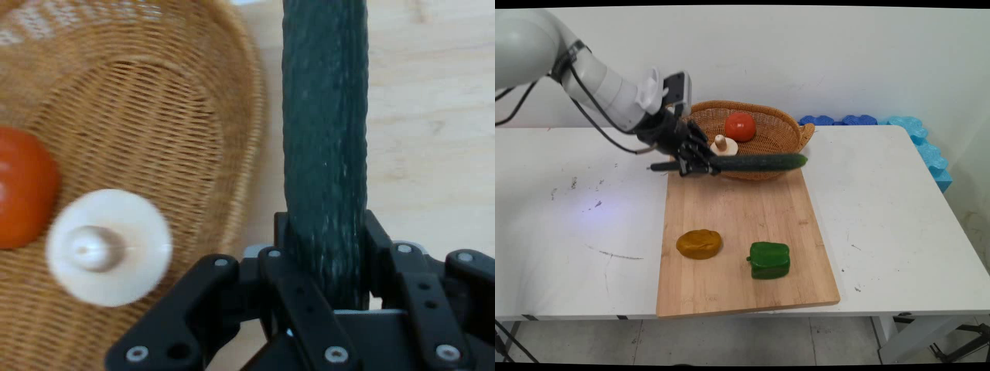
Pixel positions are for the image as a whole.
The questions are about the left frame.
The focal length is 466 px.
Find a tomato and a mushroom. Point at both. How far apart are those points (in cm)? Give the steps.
Tomato: at (22, 190), depth ~ 31.7 cm
Mushroom: at (108, 246), depth ~ 28.7 cm
Offset across the image ~ 7.4 cm
Depth offset = 31.7 - 28.7 = 3.0 cm
Distance = sqrt(offset across the image**2 + depth offset**2) = sqrt(7.4**2 + 3.0**2) = 8.0 cm
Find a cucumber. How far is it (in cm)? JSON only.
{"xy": [325, 147], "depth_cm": 15.7}
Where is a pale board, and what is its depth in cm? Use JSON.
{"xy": [434, 116], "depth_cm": 34.5}
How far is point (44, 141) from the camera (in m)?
0.373
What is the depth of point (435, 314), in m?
0.107
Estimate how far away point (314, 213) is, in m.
0.161
